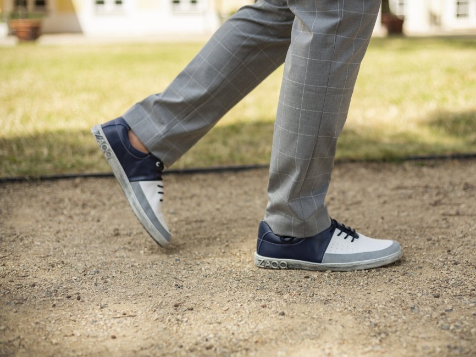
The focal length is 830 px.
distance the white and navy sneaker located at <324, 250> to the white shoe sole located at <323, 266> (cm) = 4
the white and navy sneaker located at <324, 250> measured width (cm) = 11
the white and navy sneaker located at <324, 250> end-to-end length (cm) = 31
